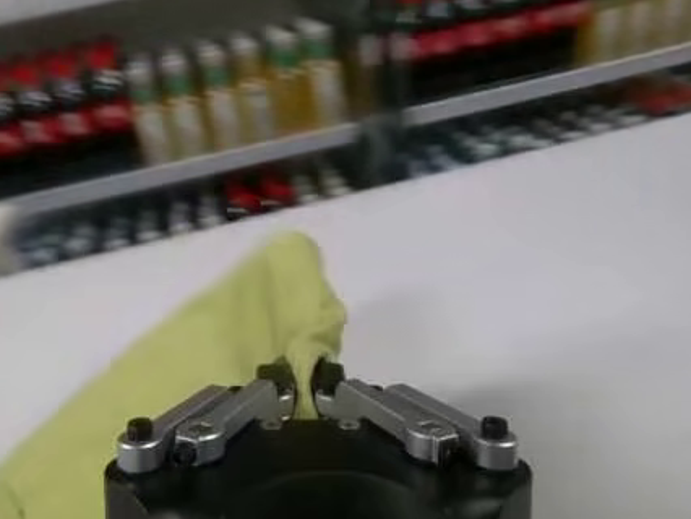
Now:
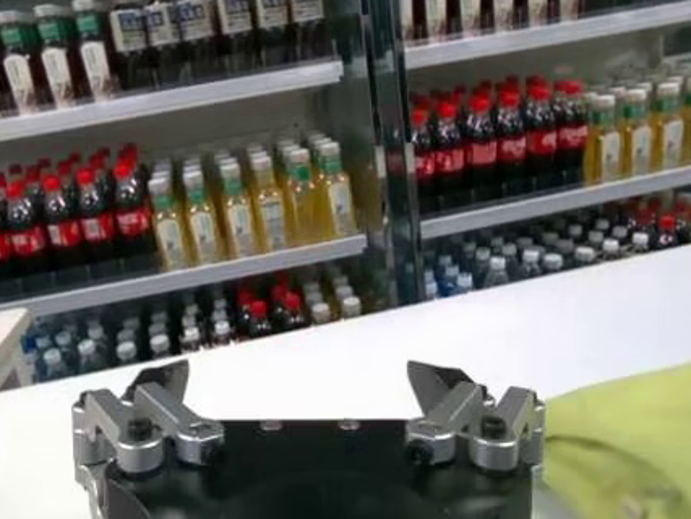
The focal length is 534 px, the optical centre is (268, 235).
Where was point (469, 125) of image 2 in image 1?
[462, 3]
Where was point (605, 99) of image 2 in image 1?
out of view
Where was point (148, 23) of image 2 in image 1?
out of view
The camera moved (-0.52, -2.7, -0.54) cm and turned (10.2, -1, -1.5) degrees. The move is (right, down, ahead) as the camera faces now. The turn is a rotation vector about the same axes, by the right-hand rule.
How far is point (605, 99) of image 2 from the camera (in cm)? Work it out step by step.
Match in image 1: out of view, so can't triangulate
Estimated depth: about 115.2 cm
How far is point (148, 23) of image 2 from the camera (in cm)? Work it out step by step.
Match in image 1: out of view, so can't triangulate
Estimated depth: about 101.3 cm
